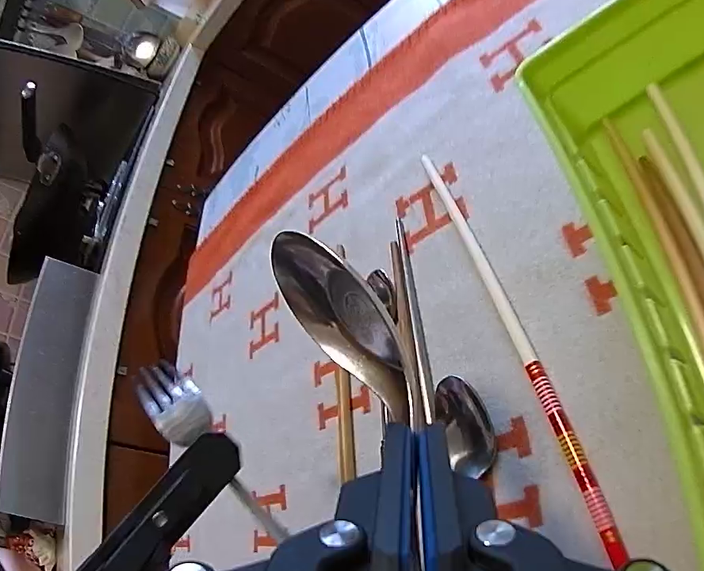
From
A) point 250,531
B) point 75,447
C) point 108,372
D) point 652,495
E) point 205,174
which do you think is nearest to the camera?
point 652,495

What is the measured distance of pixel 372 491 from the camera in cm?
9.6

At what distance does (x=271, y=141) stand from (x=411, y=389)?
446 mm

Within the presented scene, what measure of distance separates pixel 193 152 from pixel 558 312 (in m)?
0.770

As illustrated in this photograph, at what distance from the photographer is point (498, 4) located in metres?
0.281

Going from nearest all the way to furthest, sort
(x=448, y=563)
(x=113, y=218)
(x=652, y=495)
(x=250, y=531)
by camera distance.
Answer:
1. (x=448, y=563)
2. (x=652, y=495)
3. (x=250, y=531)
4. (x=113, y=218)

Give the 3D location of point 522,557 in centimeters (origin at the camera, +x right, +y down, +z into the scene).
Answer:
(2.7, 4.5, 6.8)

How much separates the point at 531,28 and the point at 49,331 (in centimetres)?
62.6

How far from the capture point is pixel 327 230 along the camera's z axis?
13.60 inches

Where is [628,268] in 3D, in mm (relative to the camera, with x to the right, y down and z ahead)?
(80, -6, 125)

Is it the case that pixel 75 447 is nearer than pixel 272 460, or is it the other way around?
pixel 272 460

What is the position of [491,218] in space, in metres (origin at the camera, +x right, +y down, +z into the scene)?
(0.067, -0.033, 0.226)

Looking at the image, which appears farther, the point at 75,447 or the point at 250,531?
the point at 75,447

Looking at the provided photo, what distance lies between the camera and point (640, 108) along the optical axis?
172 millimetres

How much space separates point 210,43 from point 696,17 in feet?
3.251

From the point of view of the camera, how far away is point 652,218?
0.153m

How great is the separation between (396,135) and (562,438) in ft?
0.756

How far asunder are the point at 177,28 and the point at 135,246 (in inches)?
28.49

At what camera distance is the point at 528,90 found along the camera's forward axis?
17.0 centimetres

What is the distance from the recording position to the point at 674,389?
101 millimetres

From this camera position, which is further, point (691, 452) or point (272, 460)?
point (272, 460)

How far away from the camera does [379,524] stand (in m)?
0.083

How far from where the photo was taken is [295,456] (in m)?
0.290
